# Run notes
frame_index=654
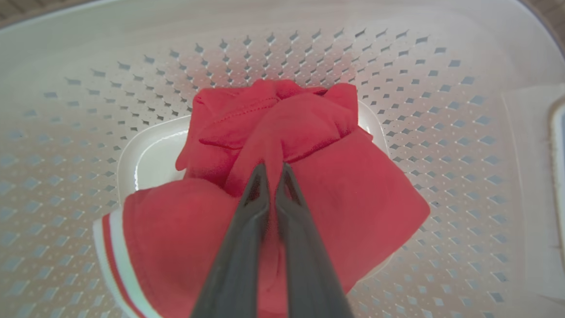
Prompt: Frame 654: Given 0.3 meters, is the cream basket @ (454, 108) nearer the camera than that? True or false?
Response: True.

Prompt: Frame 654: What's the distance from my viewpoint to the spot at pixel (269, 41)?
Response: Approx. 0.150 meters.

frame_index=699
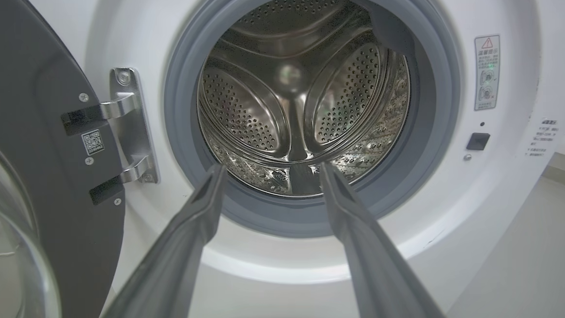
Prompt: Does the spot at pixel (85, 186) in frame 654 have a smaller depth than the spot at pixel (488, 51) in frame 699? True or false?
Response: True.

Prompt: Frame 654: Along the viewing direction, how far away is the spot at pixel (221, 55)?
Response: Approx. 0.153 meters.

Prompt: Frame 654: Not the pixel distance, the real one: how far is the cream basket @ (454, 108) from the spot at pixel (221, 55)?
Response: Approx. 0.172 meters.

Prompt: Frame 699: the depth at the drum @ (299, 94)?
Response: Approx. 0.635 meters.

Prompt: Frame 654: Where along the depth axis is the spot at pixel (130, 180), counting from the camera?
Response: Approx. 0.203 meters.

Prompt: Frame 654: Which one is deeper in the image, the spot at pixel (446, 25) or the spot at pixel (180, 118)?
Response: The spot at pixel (180, 118).

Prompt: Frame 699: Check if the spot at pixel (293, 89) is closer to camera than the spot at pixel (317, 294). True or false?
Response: False.

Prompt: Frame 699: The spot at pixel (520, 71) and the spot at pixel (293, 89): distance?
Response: Approx. 0.451 meters.

